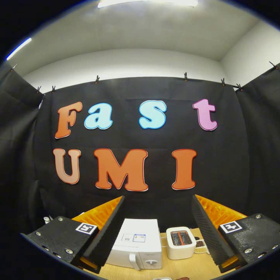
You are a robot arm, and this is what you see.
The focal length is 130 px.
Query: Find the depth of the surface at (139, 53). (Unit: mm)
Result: about 1907 millimetres
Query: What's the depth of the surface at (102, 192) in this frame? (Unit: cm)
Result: about 73.9 centimetres
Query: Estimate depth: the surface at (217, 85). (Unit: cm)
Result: about 85.2 centimetres
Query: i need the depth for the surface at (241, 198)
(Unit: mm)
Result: about 587 millimetres
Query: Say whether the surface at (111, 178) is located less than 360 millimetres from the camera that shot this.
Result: no
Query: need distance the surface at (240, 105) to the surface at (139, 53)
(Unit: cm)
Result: about 212.5 centimetres
